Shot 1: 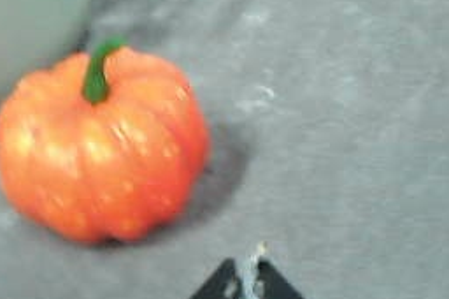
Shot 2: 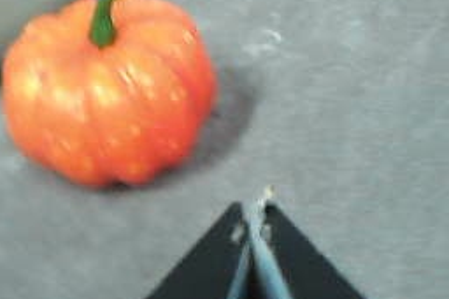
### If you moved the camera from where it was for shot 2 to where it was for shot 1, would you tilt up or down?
up

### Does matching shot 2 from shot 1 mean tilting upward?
no

